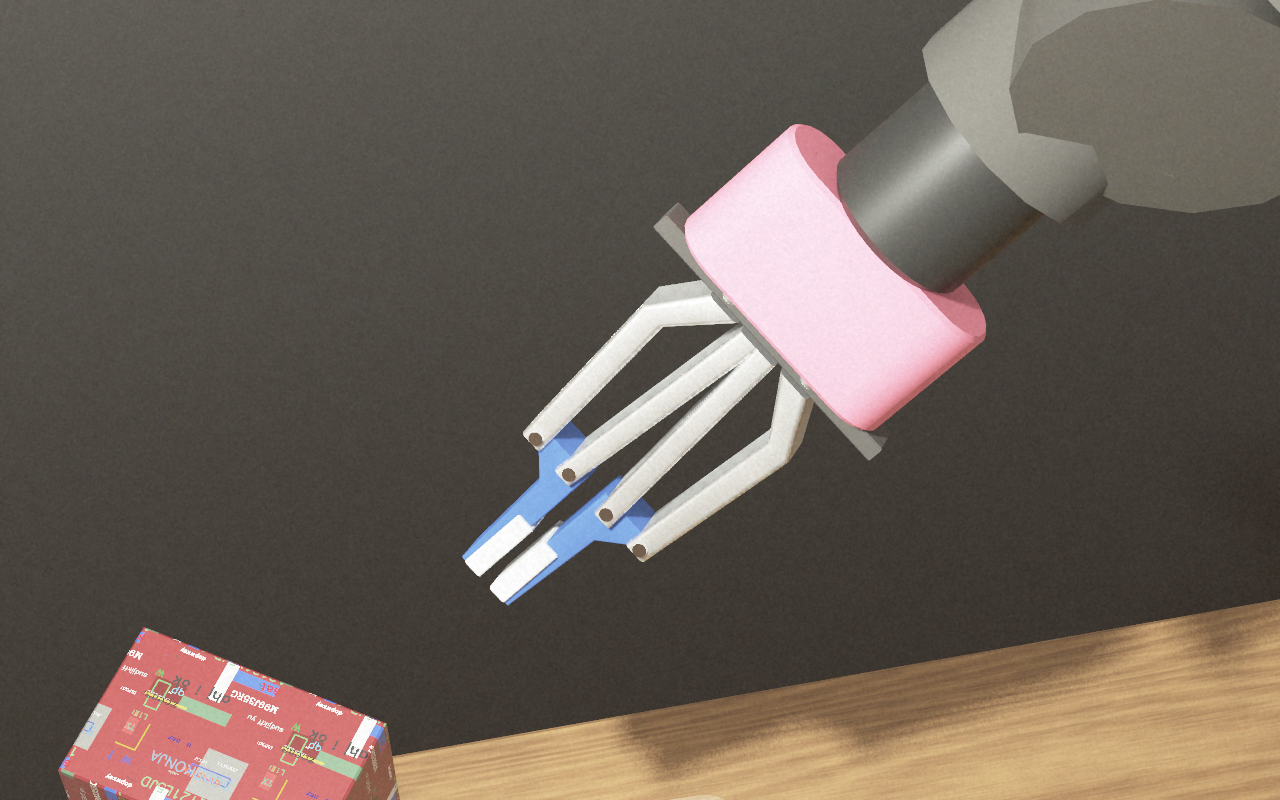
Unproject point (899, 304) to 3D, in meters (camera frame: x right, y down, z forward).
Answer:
(0.075, -0.028, 0.939)

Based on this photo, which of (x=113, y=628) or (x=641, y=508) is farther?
(x=113, y=628)

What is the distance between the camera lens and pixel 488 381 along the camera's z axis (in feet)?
5.14

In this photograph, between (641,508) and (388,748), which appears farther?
(388,748)

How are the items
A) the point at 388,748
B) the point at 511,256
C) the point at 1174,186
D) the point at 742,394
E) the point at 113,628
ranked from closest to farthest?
the point at 1174,186 → the point at 742,394 → the point at 388,748 → the point at 511,256 → the point at 113,628

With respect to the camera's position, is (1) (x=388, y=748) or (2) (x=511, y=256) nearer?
(1) (x=388, y=748)

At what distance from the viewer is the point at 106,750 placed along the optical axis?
1.07m

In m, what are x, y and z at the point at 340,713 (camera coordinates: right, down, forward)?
(-0.100, 0.104, 1.078)

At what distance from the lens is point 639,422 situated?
3.220 ft

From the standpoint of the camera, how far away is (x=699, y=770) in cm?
124.3

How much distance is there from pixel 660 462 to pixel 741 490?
1.03 inches

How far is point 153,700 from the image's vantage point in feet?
3.55

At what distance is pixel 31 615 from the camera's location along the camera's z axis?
1.67 metres

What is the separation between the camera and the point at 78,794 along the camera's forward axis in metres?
1.08

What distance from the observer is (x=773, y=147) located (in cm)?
94.4

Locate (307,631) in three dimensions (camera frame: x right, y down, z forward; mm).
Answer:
(-177, 124, 1732)

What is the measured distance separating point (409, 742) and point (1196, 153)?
3.439ft

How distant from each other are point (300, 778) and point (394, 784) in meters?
0.05

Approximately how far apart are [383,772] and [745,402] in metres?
0.56

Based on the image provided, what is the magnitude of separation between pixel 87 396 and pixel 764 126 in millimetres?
343

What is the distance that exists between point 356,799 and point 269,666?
69.0cm

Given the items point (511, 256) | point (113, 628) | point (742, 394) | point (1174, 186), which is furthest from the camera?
point (113, 628)

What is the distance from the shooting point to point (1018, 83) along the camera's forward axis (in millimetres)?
874
